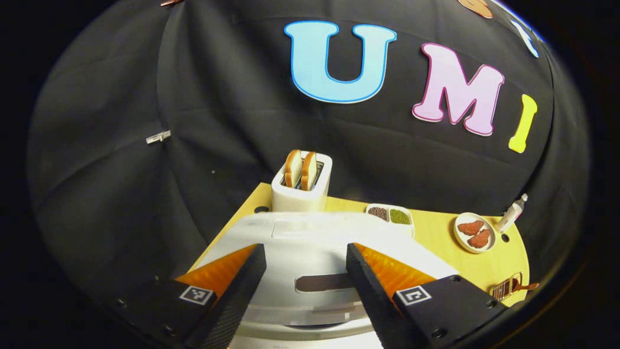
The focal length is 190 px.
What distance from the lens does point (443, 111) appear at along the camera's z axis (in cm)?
43.3

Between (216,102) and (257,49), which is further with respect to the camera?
(216,102)

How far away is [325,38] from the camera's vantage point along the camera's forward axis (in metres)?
0.383

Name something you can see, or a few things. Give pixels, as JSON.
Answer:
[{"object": "white rice cooker", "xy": [315, 270]}]

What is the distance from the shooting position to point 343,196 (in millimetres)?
680

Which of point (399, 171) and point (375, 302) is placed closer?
point (375, 302)

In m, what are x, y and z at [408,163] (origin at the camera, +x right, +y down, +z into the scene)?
(0.317, -0.039, 0.548)

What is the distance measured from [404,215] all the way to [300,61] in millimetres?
640

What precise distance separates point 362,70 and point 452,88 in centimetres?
27.8

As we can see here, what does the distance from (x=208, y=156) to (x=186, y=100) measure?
27.2 cm

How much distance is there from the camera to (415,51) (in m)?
0.346

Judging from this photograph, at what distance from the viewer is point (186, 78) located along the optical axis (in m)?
0.490

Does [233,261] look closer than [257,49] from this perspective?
Yes

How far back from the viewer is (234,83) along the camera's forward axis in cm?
49.7

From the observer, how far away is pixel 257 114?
1.814ft

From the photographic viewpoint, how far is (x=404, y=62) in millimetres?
379

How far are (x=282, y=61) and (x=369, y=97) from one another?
27.7 centimetres

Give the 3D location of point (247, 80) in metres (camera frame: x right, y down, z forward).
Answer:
(-0.192, -0.327, 0.490)
